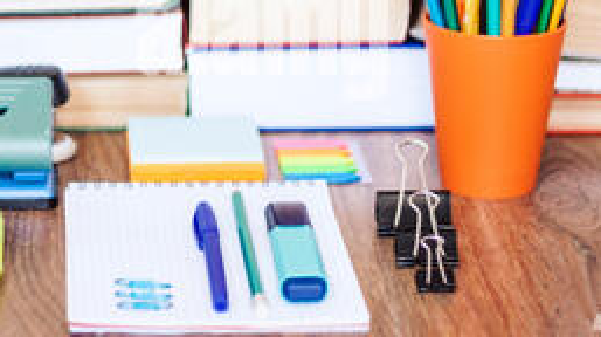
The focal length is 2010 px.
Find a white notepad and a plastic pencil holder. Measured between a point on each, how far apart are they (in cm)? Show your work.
White notepad: at (181, 265), depth ≈ 108.8 cm
Plastic pencil holder: at (492, 108), depth ≈ 115.1 cm
Offset in the image plane ≈ 19.5 cm
Depth offset = 115.1 - 108.8 = 6.3 cm
Distance = √(offset in the image plane² + depth offset²) = √(19.5² + 6.3²) = 20.5 cm
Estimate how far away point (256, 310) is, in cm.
103.8
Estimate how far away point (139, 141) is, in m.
1.203
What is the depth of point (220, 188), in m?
1.170
